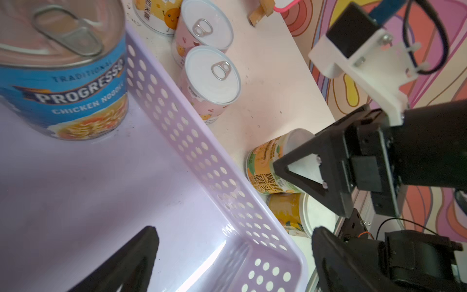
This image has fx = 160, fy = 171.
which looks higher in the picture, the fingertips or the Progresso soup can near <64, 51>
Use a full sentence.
The Progresso soup can near <64, 51> is higher in the picture.
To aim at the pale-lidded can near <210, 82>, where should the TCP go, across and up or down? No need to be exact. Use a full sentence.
Aiming the tool tip at the pale-lidded can near <210, 82> without moving forward requires 29 millimeters to the left and 61 millimeters up.
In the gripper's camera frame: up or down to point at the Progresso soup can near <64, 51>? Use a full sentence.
To face the Progresso soup can near <64, 51> head-on, the arm should shift in its camera frame up.
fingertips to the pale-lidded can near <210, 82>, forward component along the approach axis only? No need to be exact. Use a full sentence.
The remaining forward travel before the fingers are even with the pale-lidded can near <210, 82> is 140 millimeters.
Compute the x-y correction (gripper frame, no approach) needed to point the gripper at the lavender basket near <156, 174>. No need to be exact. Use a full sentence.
To line the gripper up with the lavender basket near <156, 174> in its own frame, it should move 90 millimeters to the left and 28 millimeters down.
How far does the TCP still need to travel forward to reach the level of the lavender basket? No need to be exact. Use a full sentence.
The along-axis distance from the fingertips to the lavender basket works out to 91 millimeters.
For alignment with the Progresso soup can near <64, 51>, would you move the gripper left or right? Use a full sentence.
The Progresso soup can near <64, 51> lies to the gripper's left.
